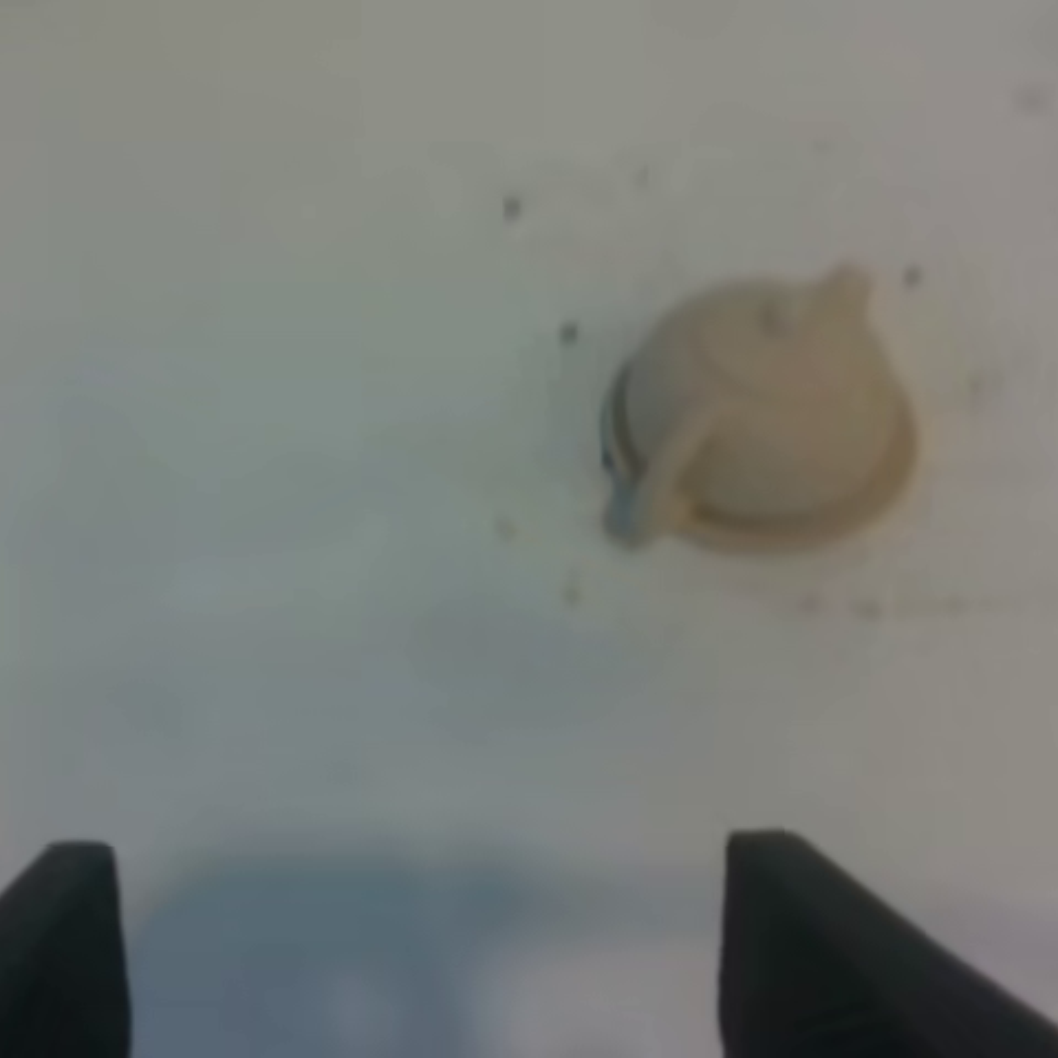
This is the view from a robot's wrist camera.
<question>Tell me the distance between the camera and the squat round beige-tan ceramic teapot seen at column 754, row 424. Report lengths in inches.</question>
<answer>17.4</answer>
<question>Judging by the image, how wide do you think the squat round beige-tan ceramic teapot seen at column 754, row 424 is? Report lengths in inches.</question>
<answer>4.2</answer>
